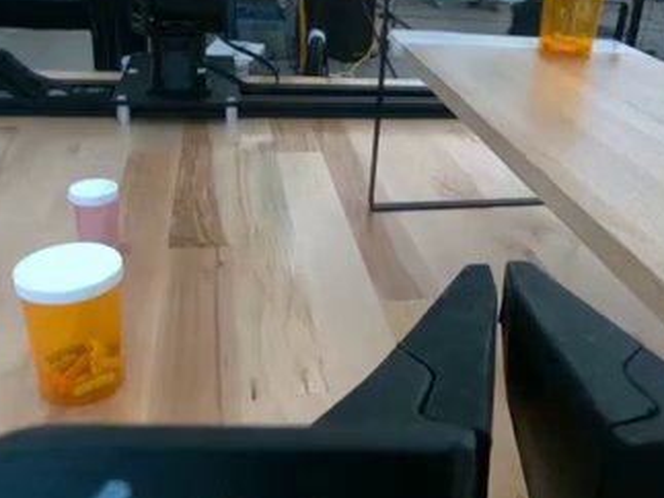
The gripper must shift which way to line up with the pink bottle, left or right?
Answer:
Left.
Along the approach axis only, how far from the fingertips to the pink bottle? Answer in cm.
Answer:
26.6 centimeters.
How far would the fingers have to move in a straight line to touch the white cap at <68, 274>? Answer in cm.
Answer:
25.9 centimeters.
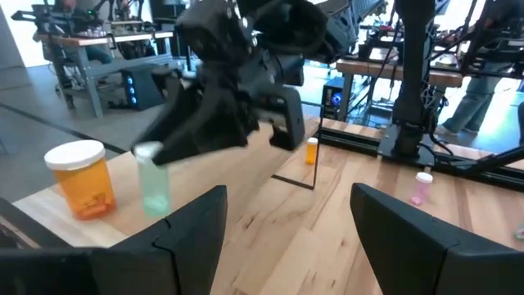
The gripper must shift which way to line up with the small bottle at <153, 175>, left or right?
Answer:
Left.
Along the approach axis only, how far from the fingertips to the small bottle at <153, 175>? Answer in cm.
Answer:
10.6 centimeters.
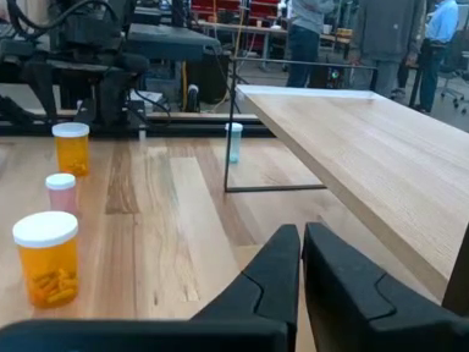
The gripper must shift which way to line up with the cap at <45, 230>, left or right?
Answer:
Left.
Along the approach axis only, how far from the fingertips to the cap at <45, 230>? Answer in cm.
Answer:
16.9 centimeters.
